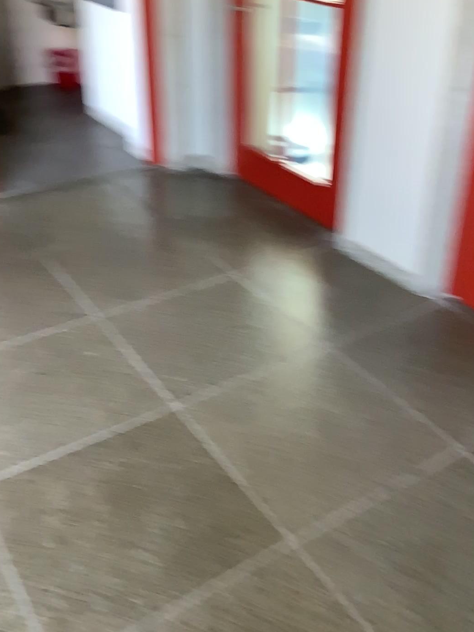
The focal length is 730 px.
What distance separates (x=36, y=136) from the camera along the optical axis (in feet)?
15.7

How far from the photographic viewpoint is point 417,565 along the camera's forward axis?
1.97m

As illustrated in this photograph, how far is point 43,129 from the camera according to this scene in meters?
4.88

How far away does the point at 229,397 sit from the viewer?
2.58 meters

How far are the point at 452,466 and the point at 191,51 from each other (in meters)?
2.98

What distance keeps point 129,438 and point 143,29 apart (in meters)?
2.69

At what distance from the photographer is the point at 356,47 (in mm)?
3099

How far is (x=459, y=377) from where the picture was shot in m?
2.67

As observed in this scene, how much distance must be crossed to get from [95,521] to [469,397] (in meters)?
1.33

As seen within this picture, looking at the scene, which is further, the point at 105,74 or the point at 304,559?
the point at 105,74

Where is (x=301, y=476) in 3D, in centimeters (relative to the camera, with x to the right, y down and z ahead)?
(19, 48, 225)

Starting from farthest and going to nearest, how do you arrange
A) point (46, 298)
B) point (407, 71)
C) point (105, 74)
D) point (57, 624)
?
point (105, 74) → point (46, 298) → point (407, 71) → point (57, 624)

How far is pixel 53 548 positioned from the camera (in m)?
2.03

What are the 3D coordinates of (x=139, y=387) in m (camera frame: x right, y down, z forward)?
(-0.34, 0.25, 2.63)

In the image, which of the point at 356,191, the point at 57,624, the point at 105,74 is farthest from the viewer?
the point at 105,74

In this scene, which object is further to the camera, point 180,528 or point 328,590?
point 180,528

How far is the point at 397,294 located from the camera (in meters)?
3.19

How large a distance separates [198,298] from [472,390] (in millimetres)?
1202

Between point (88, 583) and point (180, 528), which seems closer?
point (88, 583)

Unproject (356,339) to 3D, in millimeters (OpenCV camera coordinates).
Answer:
(471, 92, 2885)

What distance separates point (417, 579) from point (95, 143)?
3597 millimetres

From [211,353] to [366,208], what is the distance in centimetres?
113

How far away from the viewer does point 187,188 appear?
425 centimetres
